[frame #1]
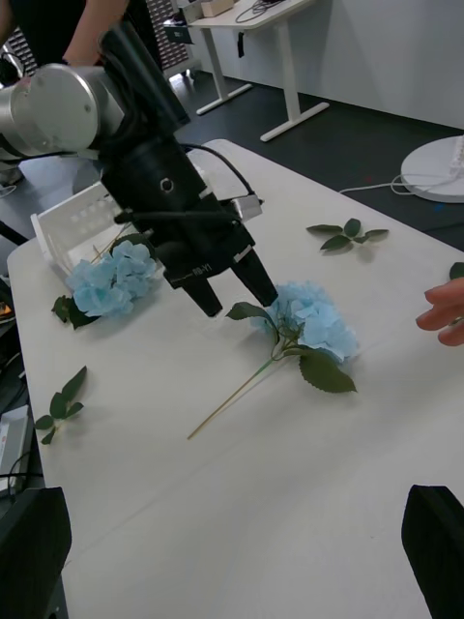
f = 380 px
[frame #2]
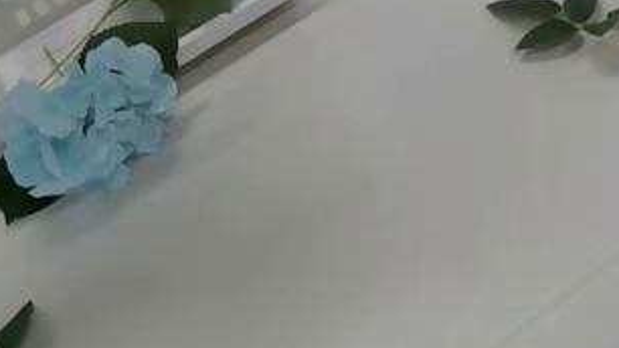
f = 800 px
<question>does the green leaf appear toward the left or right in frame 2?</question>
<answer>left</answer>
